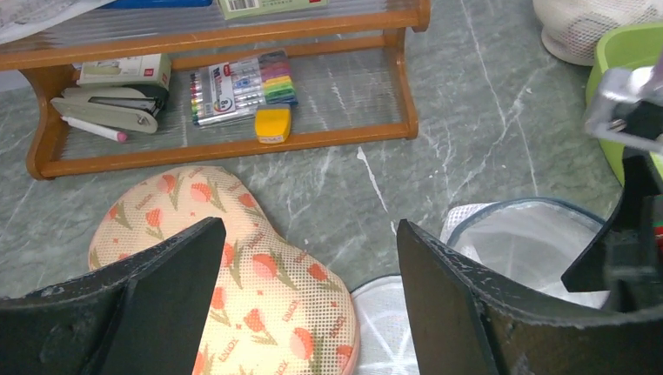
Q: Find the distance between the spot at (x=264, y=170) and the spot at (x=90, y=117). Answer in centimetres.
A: 25.2 cm
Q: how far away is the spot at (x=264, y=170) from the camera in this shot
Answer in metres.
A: 0.482 m
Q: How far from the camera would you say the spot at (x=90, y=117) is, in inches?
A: 19.6 in
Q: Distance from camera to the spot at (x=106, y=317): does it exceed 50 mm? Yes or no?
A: yes
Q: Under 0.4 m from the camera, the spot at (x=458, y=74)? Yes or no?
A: no
